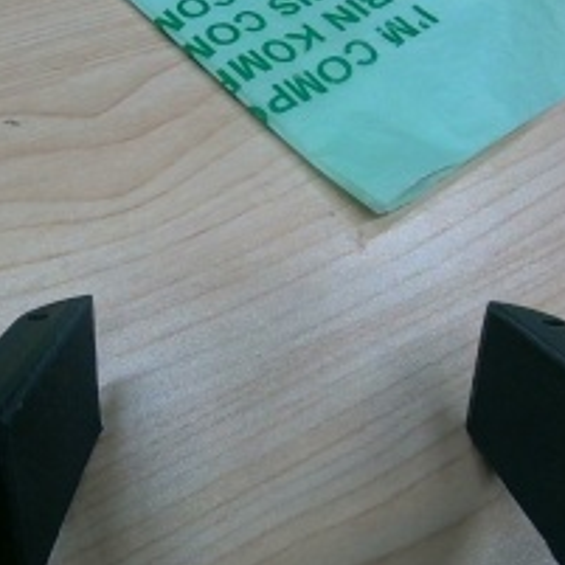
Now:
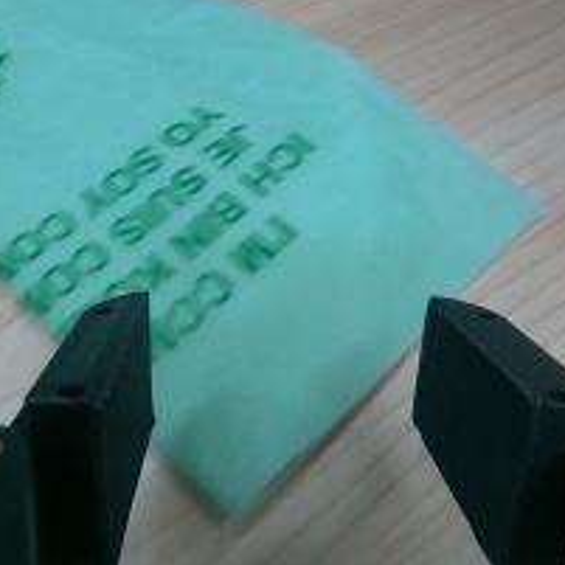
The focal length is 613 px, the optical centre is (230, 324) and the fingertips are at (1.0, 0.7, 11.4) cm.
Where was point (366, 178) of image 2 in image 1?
out of view
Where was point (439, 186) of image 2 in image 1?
out of view
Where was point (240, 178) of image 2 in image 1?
out of view
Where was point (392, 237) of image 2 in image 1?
[522, 32]
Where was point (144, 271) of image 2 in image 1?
[299, 35]
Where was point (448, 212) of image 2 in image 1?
out of view
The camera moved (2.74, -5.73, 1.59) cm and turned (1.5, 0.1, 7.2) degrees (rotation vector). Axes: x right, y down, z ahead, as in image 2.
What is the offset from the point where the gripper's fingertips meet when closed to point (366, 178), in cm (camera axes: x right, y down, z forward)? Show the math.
Same point in image 1: out of view, so can't triangulate
Depth by eye ~ 15.0 cm
Right of the camera = (x - centre x) * depth / focal length = (366 - 230) * 15.0 / 613 = 3.3 cm
Down from the camera = (y - centre y) * depth / focal length = (178 - 324) * 15.0 / 613 = -3.6 cm
From the fingertips = (right, down, depth) - fingertips = (3.3, -3.6, 15.0) - (1.0, 0.7, 11.4) = (2.3, -4.3, 3.6) cm
Would closing now pinch that exact spot? no
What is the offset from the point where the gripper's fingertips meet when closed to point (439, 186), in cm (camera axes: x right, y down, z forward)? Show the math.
Same point in image 1: out of view, so can't triangulate
Depth by eye ~ 14.8 cm
Right of the camera = (x - centre x) * depth / focal length = (439 - 230) * 14.8 / 613 = 5.0 cm
Down from the camera = (y - centre y) * depth / focal length = (186 - 324) * 14.8 / 613 = -3.3 cm
From the fingertips = (right, down, depth) - fingertips = (5.0, -3.3, 14.8) - (1.0, 0.7, 11.4) = (4.0, -4.0, 3.4) cm
Would closing now pinch that exact spot? no
